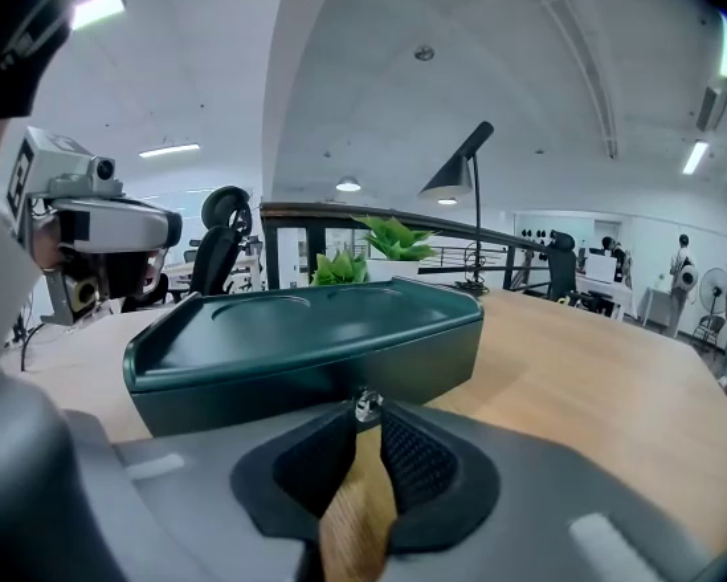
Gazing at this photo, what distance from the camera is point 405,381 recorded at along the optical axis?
0.431ft

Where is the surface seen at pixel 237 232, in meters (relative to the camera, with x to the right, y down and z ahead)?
(-0.434, -0.205, 0.620)

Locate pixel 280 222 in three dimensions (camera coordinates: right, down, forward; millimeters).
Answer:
(-263, -219, 595)

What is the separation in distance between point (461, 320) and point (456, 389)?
7.3 cm

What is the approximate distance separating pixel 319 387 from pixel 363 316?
0.069 m

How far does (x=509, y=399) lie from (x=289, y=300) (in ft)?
0.770

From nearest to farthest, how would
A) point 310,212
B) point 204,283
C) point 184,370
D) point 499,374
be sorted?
point 184,370, point 499,374, point 204,283, point 310,212

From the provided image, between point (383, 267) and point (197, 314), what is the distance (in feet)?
0.869

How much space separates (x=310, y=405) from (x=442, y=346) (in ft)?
0.331

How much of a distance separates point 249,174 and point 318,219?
4.773 metres

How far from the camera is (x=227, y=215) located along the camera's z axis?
23.48 inches

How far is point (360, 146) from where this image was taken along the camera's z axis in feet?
13.132

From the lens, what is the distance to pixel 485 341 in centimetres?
26.2

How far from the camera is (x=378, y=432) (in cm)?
12.4

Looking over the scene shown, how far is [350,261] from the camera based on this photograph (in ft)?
1.159

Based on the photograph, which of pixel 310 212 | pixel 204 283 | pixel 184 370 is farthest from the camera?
pixel 310 212

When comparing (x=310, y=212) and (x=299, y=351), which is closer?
(x=299, y=351)

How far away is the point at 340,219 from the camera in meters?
0.682

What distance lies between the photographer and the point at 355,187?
13.384 ft

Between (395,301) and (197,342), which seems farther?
(395,301)

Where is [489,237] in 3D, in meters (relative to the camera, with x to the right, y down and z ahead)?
(0.771, -0.335, 1.097)

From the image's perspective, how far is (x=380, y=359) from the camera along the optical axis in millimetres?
116
